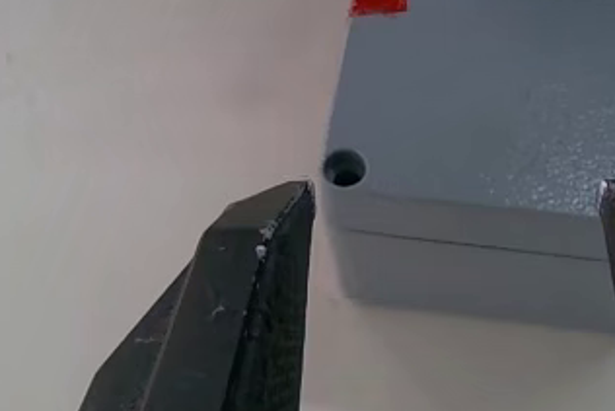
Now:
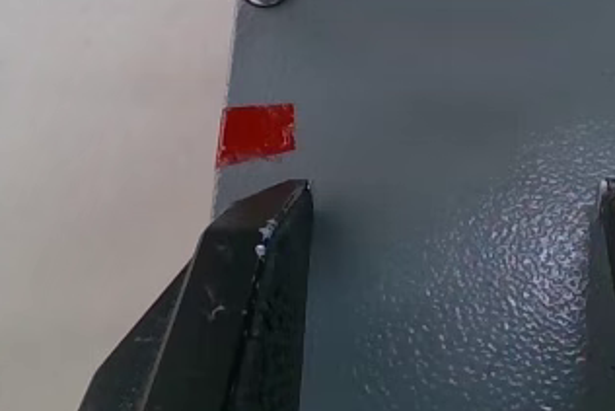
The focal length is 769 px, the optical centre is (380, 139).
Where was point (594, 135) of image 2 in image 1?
out of view
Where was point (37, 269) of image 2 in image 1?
[184, 100]
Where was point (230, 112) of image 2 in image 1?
out of view
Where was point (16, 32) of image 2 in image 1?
out of view
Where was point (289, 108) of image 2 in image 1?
out of view
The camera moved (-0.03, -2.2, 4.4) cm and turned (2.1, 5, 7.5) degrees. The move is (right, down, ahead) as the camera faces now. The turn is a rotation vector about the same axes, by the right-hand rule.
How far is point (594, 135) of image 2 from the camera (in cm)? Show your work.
Match in image 1: out of view, so can't triangulate
Depth by eye ≈ 10.6 cm
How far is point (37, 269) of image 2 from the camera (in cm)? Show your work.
Match in image 1: (184, 100)
Lens distortion: small
Without the rotation = (184, 100) rotated by (-2.1, -5, -7.5) degrees = (109, 159)
Shift in y = 159 - 269 = -110 px
Pixels from centre = 159 - 139 = 20 px
Depth = (focal length * move down - pixels from centre * move ahead) / shift = (769 * (-2.2) - 20 * 4.4) / (-110) = (-1691.8 - 88) / (-110) = -1779.8 / (-110) = 16.2 cm
